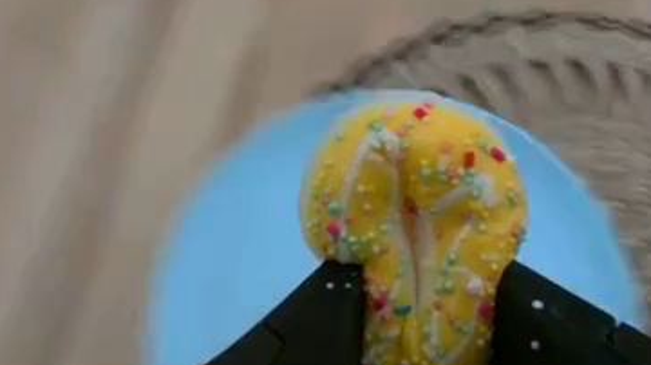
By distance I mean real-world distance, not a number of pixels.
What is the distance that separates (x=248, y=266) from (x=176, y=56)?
0.108 m

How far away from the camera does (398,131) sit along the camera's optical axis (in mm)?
86

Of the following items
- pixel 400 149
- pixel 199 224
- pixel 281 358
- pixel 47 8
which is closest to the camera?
pixel 281 358

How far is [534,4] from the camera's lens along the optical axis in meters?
0.294

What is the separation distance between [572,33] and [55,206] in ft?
0.832

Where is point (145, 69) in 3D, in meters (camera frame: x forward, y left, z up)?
(0.275, 0.083, 0.052)

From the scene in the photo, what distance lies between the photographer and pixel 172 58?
27.8 cm

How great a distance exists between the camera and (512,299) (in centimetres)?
8.3

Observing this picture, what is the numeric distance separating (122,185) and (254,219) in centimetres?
6.1

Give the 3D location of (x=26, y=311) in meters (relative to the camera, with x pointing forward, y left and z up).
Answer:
(0.238, 0.117, -0.051)

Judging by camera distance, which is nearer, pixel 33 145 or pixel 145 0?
pixel 33 145

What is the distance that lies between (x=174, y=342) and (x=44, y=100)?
129 mm

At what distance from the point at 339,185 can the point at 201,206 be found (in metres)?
0.151

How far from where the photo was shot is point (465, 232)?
8.7 centimetres

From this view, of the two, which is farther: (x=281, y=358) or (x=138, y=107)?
(x=138, y=107)

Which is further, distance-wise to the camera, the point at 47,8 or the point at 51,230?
the point at 47,8

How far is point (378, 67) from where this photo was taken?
0.911ft

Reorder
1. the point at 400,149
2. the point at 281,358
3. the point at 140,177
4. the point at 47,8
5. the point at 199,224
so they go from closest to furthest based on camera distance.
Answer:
the point at 281,358
the point at 400,149
the point at 199,224
the point at 140,177
the point at 47,8

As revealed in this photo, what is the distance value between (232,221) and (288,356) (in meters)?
0.177

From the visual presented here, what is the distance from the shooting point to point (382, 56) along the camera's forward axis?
28.1cm

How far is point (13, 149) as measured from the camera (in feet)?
0.855

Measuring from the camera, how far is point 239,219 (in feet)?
0.792

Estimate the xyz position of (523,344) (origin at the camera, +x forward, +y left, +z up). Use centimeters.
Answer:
(7.9, -2.7, -2.2)
